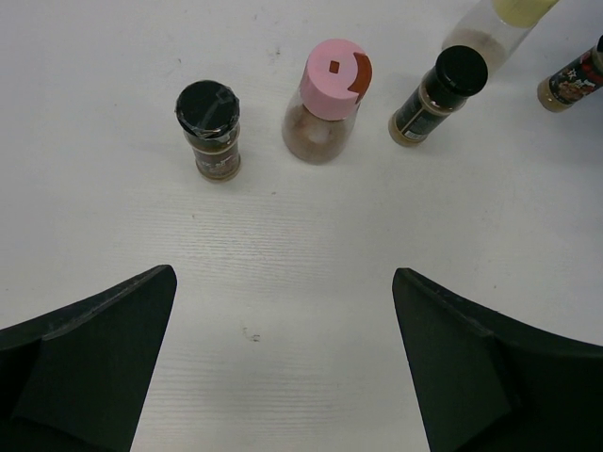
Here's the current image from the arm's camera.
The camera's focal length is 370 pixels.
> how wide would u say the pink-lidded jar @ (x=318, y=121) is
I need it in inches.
1.8 inches, roughly.
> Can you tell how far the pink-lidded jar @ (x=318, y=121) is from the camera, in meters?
Roughly 0.282 meters from the viewpoint.
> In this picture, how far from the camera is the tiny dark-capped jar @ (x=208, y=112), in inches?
It's about 9.2 inches away.
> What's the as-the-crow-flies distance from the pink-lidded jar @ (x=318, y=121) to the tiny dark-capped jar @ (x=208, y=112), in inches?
It comes to 3.4 inches.
